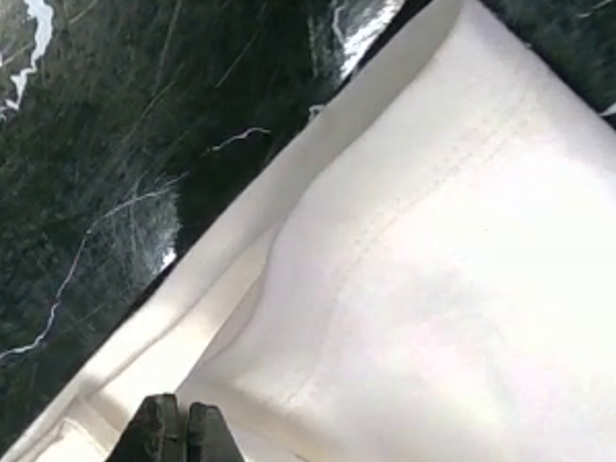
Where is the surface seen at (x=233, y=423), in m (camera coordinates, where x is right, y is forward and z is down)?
(-0.017, 0.185, 0.045)

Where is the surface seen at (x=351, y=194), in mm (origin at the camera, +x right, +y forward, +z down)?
(8, 165, -7)

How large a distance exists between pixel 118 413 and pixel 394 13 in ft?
0.36

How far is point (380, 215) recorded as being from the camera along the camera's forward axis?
167 millimetres

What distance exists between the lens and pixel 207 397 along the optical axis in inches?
7.21

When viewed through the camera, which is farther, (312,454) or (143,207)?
(312,454)

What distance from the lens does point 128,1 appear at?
14.9 centimetres

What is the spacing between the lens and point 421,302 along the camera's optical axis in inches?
6.94

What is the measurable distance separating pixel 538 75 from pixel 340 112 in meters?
0.04

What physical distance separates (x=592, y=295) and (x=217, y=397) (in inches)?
3.31

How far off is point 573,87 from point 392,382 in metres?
0.07

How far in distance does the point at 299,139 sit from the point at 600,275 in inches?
2.71

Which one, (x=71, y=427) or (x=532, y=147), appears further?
(x=71, y=427)

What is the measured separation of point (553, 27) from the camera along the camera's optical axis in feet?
0.51

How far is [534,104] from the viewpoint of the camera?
0.521 feet

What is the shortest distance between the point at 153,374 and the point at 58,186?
0.05 metres

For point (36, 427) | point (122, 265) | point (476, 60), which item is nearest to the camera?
point (476, 60)

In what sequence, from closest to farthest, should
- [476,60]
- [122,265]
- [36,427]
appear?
1. [476,60]
2. [122,265]
3. [36,427]

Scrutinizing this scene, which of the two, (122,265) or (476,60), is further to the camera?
(122,265)

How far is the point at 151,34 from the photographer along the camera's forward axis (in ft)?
0.50

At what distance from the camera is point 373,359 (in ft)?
0.59

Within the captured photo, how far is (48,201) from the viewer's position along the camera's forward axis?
167 mm

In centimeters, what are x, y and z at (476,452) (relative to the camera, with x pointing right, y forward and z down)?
(4.0, 19.6, 5.4)
